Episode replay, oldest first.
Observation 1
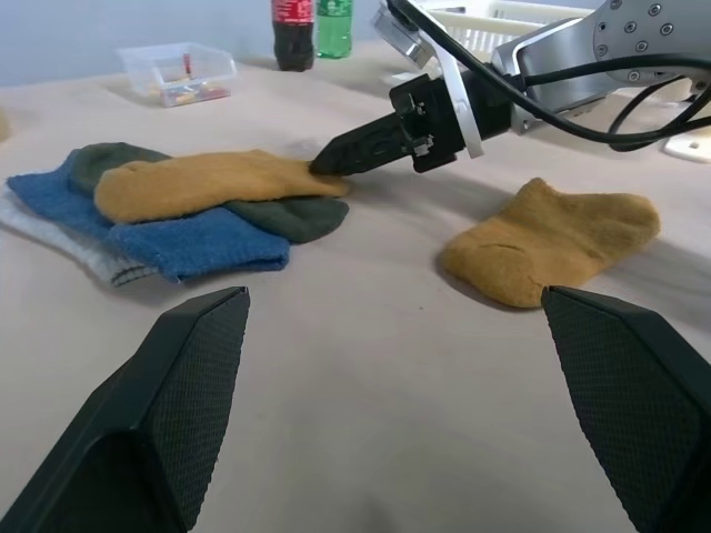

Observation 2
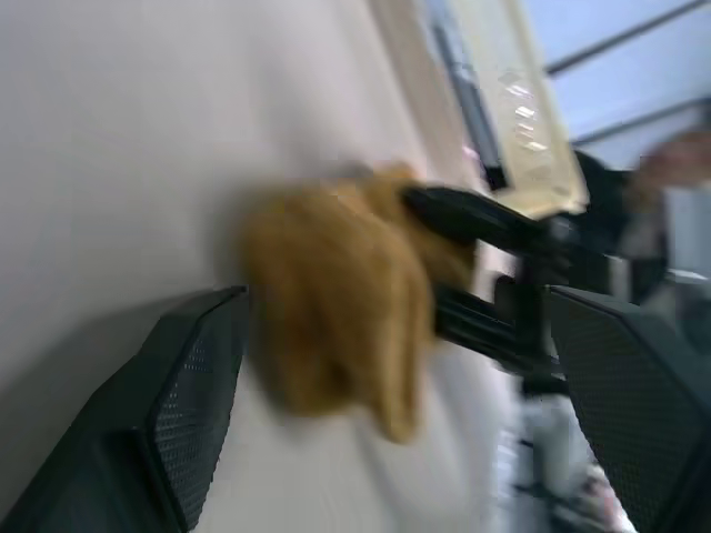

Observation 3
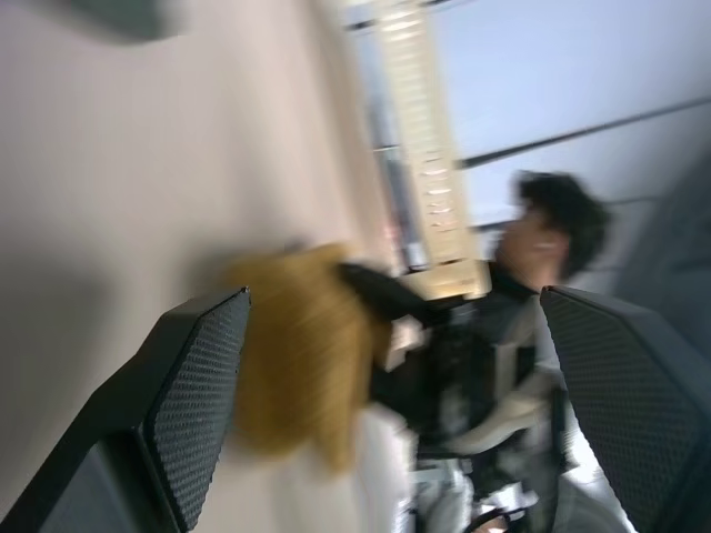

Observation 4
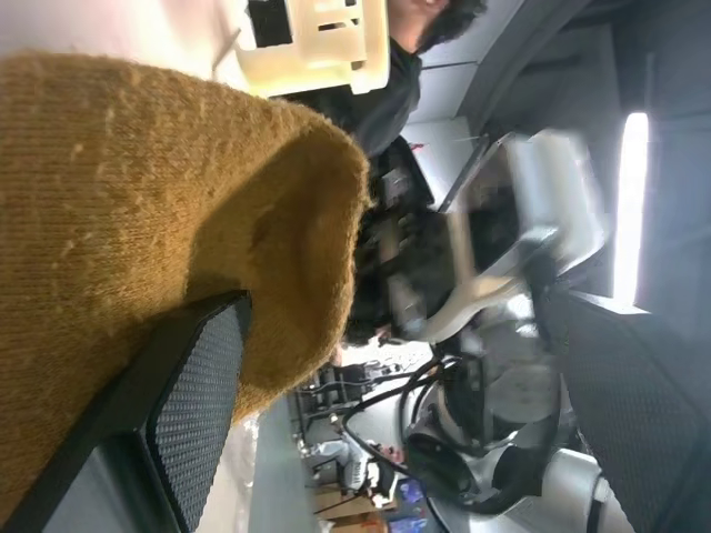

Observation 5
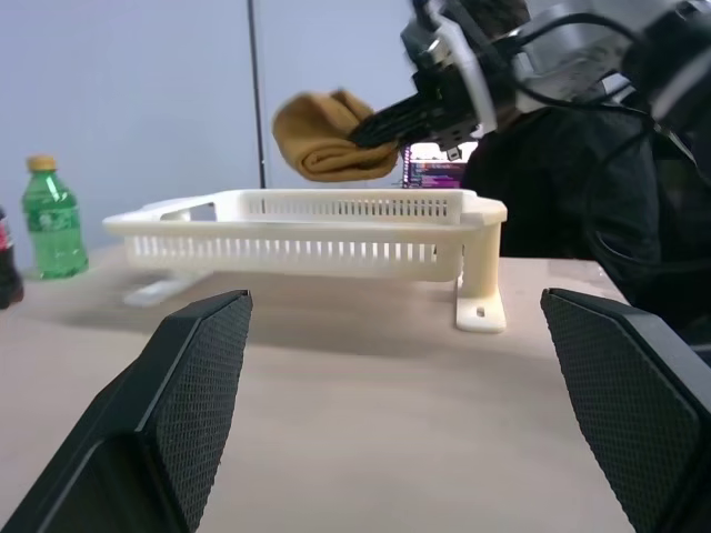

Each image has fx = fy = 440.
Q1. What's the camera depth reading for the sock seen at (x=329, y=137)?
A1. 35.0 cm

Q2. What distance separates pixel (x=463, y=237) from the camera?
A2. 33.1 cm

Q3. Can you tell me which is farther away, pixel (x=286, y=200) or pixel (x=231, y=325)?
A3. Pixel (x=286, y=200)

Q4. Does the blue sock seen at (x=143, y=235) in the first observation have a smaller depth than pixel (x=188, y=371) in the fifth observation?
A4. No

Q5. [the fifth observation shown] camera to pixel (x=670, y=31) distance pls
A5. 25.9 cm

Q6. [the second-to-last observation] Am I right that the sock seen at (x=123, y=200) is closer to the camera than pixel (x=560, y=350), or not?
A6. Yes

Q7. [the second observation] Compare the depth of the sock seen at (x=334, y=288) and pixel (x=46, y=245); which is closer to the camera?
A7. Pixel (x=46, y=245)

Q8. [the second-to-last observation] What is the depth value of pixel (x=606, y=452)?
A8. 7.6 cm

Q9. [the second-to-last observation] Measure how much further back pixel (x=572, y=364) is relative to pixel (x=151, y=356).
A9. 2.4 cm

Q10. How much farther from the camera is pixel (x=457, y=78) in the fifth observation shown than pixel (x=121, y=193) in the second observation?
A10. 21.0 cm

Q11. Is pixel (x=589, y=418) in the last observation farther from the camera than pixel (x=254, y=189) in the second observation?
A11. No

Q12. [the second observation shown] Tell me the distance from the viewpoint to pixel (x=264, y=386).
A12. 10.8 cm

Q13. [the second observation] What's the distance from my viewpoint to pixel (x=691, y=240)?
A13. 15.1 cm

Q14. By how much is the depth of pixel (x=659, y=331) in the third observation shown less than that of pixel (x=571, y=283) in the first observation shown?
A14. 16.7 cm

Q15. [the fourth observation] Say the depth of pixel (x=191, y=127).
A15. 7.2 cm

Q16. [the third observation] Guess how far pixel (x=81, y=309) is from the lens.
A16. 8.7 cm

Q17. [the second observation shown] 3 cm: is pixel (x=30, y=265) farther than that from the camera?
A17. Yes

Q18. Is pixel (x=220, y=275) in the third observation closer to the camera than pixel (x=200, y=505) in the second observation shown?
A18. No

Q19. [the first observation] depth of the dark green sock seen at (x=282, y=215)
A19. 27.2 cm

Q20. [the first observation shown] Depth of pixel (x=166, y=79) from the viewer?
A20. 53.4 cm

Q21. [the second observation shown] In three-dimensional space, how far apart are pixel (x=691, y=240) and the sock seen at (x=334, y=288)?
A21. 13.0 cm

